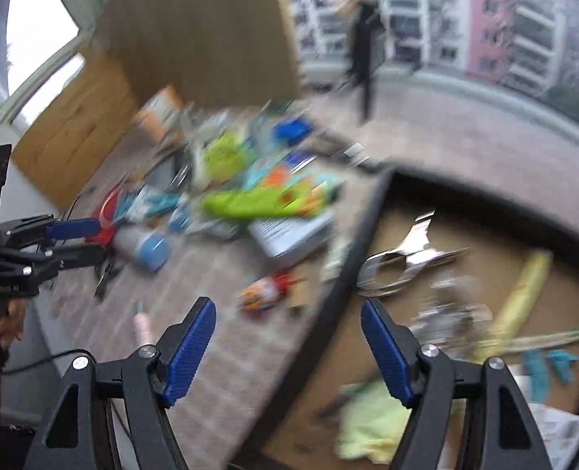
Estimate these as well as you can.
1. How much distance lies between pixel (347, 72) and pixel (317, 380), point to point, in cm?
It comes to 50.5 cm.
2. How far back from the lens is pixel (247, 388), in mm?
About 208 mm from the camera.
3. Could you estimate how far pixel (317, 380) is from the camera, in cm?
It's roughly 19.6 cm from the lens.
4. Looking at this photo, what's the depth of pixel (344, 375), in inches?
Maybe 7.6 in.
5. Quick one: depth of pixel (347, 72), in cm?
Maybe 41.1 cm.
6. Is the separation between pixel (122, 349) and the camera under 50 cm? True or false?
true
